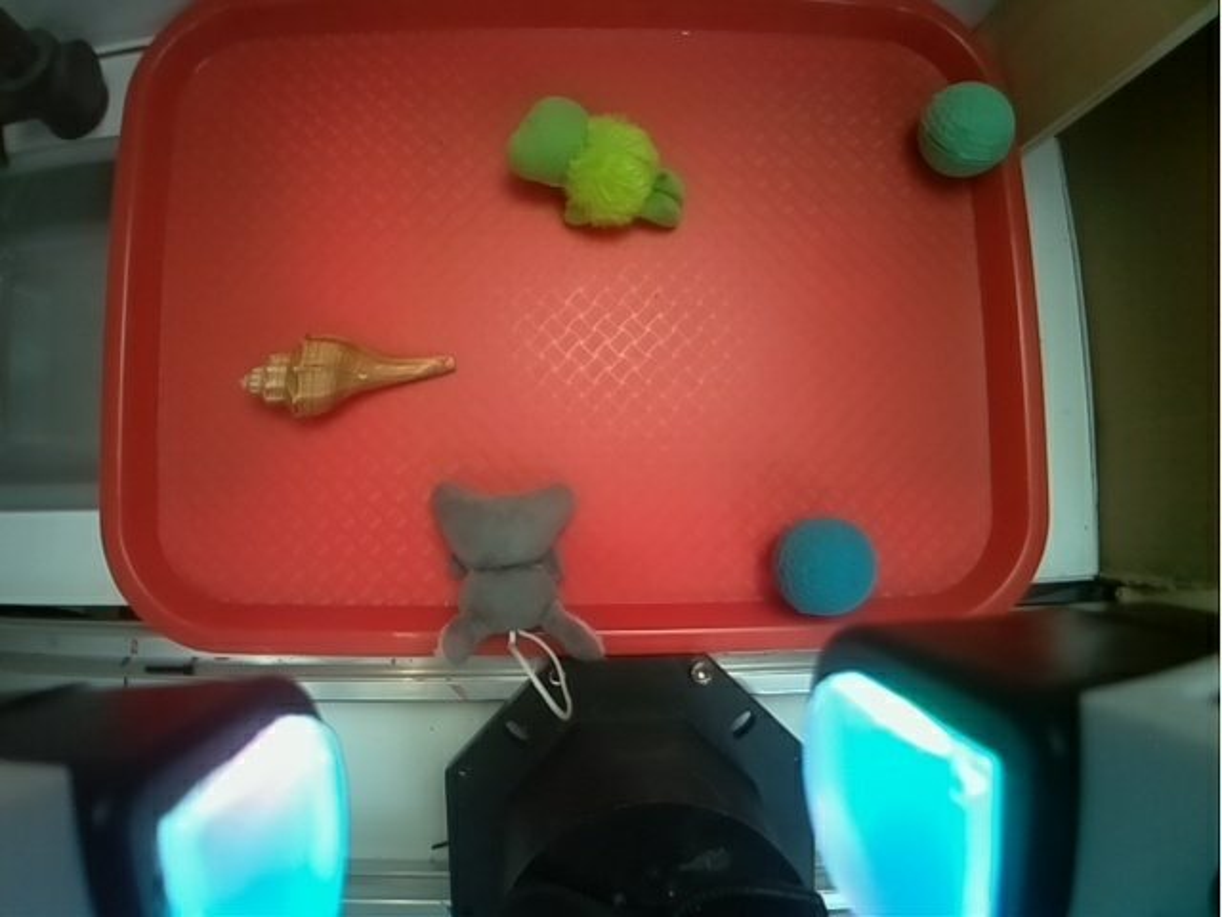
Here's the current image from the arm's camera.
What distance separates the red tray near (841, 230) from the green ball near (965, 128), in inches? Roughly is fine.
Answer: 2
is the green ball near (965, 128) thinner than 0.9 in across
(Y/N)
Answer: N.
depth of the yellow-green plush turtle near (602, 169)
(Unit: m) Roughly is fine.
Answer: 0.24
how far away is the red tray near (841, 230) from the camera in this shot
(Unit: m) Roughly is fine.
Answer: 0.26
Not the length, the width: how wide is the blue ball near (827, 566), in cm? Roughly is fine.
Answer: 4
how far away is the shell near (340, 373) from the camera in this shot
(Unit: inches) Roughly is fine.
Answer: 10
